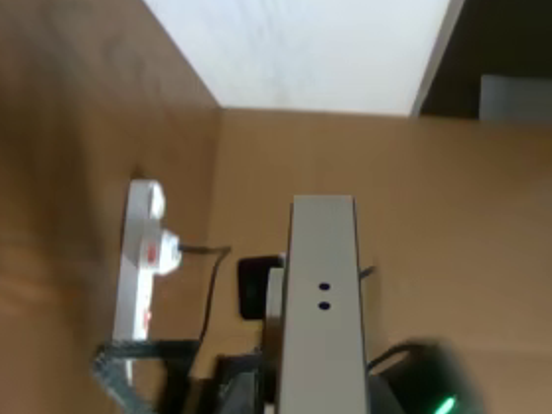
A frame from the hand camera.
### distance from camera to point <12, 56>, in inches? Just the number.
19.7

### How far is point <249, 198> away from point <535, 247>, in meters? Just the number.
0.520

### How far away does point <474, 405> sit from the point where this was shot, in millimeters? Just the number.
395

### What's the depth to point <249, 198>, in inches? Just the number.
47.0

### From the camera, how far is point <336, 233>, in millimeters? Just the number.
108

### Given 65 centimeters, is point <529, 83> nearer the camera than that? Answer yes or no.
no

